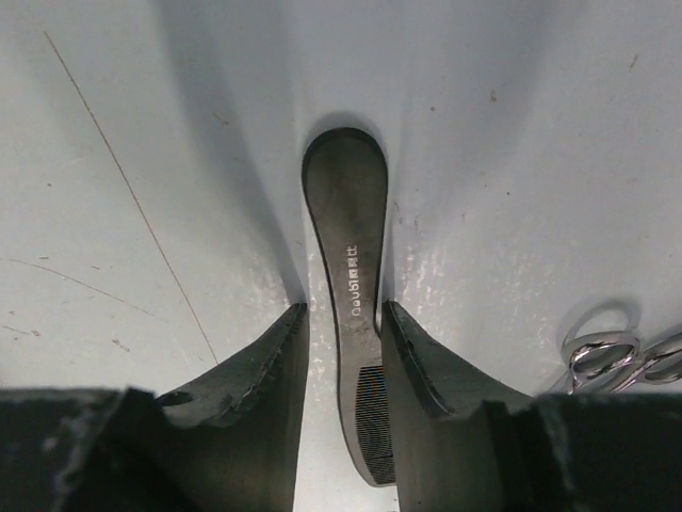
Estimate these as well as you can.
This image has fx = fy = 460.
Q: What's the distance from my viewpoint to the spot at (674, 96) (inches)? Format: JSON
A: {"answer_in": 4.1}
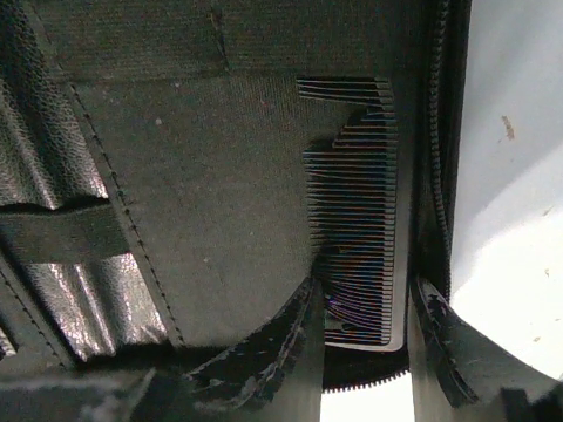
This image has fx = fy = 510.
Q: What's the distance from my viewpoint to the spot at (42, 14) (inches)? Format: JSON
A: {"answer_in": 4.6}
